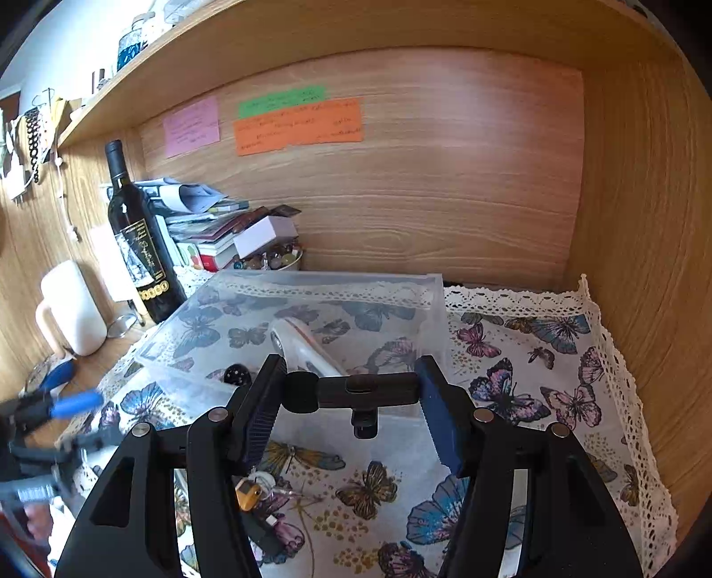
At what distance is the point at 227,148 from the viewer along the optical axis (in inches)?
14.73

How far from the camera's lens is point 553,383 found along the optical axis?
204mm

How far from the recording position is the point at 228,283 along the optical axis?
36.9 centimetres

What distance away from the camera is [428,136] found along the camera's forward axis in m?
0.300

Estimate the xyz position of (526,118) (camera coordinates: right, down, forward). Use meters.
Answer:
(0.227, -0.226, 0.241)

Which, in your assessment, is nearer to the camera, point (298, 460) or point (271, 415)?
point (271, 415)

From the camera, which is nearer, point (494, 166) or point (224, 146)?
point (494, 166)

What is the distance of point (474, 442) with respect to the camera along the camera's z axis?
6.4 cm

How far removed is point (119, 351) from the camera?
12.21 inches

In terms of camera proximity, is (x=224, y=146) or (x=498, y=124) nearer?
(x=498, y=124)

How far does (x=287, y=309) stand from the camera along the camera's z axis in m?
0.352

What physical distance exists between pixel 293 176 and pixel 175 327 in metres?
0.279

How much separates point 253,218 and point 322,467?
0.325 metres

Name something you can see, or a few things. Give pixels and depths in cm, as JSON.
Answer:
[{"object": "white thermometer", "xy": [302, 347], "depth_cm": 24.1}, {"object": "held black bar", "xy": [356, 391], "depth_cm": 10.7}]

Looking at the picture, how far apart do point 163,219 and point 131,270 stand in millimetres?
88

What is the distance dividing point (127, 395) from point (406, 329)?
1.111 ft

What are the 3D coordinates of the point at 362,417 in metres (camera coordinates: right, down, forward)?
(0.006, 0.055, 0.113)

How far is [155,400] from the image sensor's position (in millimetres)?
225
